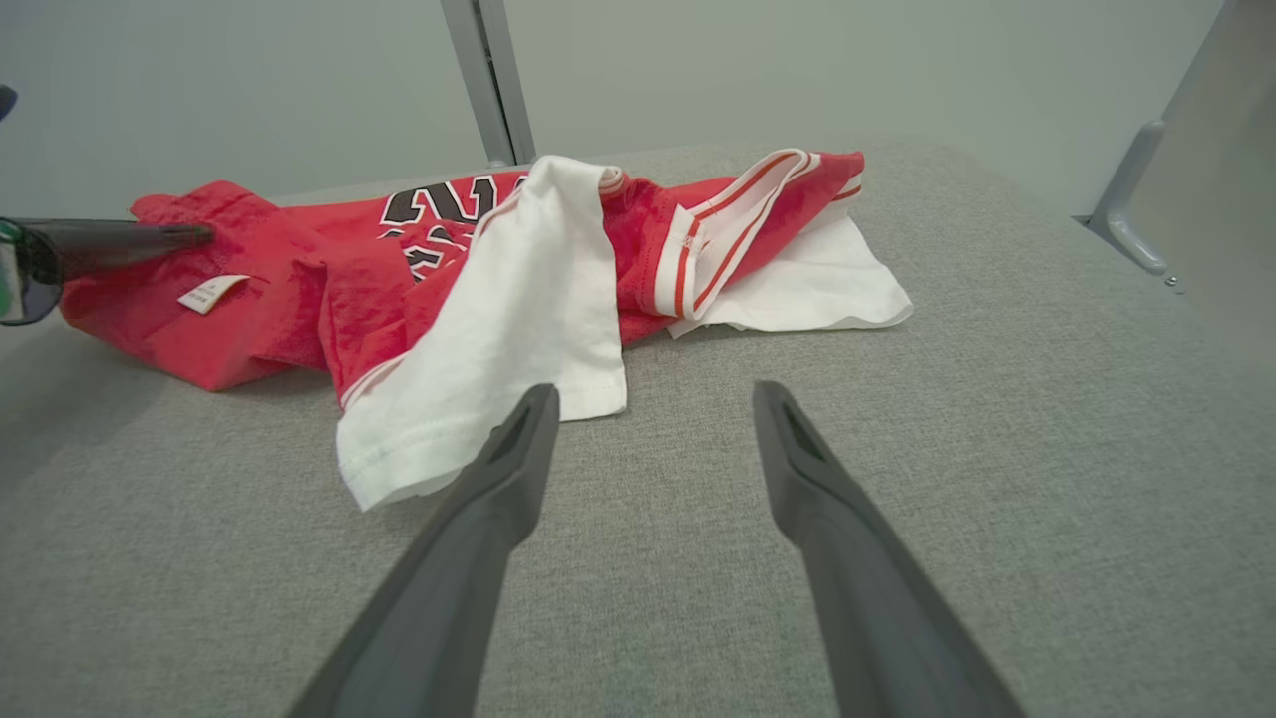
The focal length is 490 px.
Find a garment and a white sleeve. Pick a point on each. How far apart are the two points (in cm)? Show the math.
Garment: at (459, 290), depth ≈ 18.0 cm
White sleeve: at (524, 330), depth ≈ 18.5 cm
Offset in the image plane ≈ 2.7 cm
Depth offset = 18.5 − 18.0 = 0.5 cm
Total distance = √(offset in the image plane² + depth offset²) = √(2.7² + 0.5²) = 2.7 cm
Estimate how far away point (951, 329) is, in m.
0.234
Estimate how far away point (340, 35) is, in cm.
61.0
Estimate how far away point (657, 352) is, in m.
0.229
